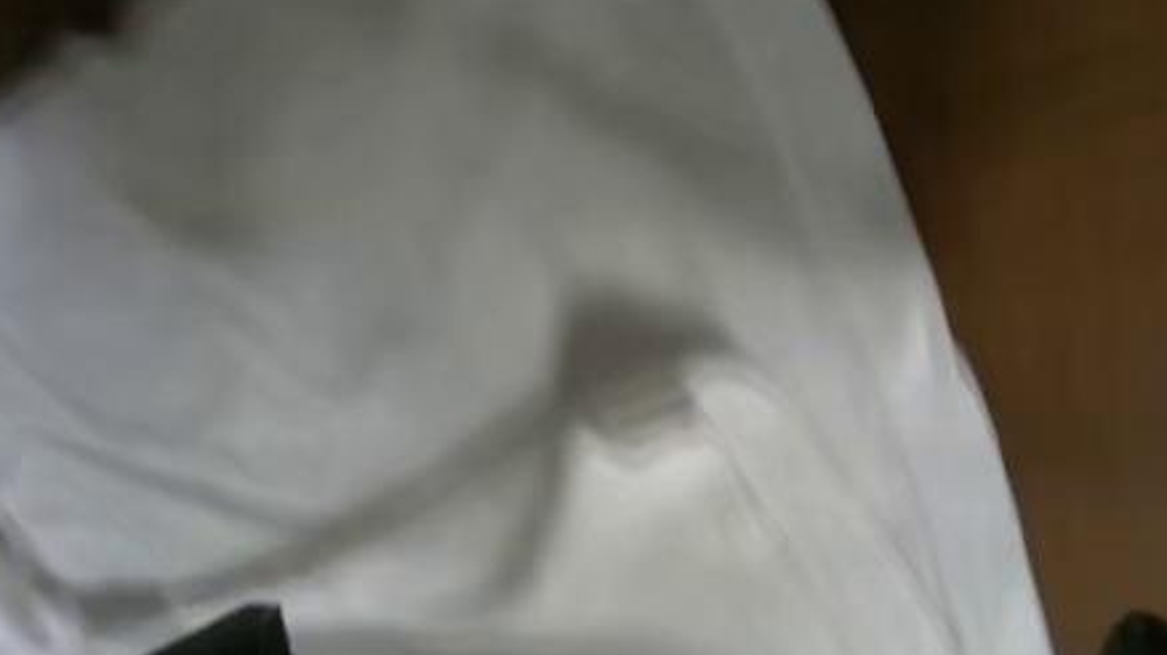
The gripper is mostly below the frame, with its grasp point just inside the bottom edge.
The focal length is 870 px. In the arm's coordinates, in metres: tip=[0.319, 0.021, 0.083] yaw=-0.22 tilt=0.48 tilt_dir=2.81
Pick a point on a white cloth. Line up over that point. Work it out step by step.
White cloth: at (398, 310)
Where the gripper would land: (914, 357)
Error right in the image ≈ -0.144 m
Error up in the image ≈ -0.016 m (measured parallel to the ground, though from here the point appears above the landing spot)
Image right, in the arm's axes = (cos(yaw), sin(yaw)) = (cos(-0.22), sin(-0.22)) = (0.976, -0.218)
Image up, in the arm's axes = (-sin(yaw), cos(yaw)) = (0.218, 0.976)
Move = error right · image right + error up · image up = -0.144 · (0.976, -0.218) + (-0.016) · (0.218, 0.976) = (-0.144, 0.016) m
Target = tip + move = (0.319, 0.021) + (-0.144, 0.016) = (0.175, 0.037) m
Distance to move = √((-0.144)² + 0.016²) = 0.145 m
Lined up already (within 0.02 m)? 0.145 ≥ 0.02, so no
